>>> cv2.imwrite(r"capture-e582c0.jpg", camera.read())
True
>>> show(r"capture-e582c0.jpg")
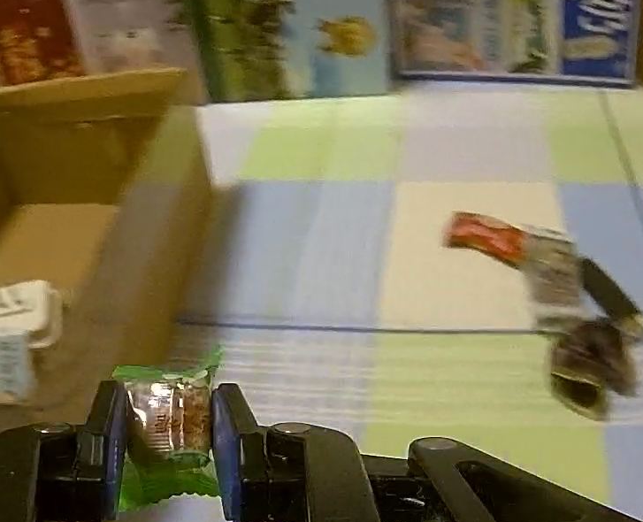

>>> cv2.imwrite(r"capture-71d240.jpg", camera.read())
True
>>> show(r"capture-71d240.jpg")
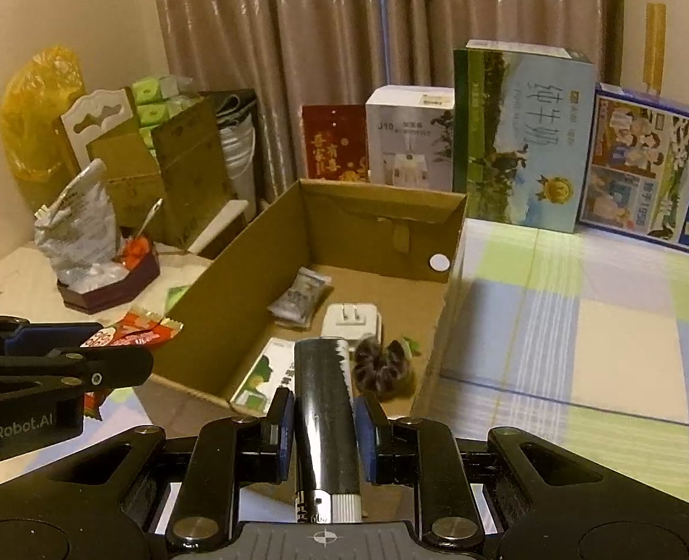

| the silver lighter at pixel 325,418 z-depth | 13.3 cm |
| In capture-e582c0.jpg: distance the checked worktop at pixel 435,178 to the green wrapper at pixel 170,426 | 48.9 cm |
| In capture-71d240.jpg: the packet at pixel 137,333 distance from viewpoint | 19.3 cm |
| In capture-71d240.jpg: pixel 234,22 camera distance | 154.4 cm |
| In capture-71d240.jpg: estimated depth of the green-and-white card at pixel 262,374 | 41.4 cm |
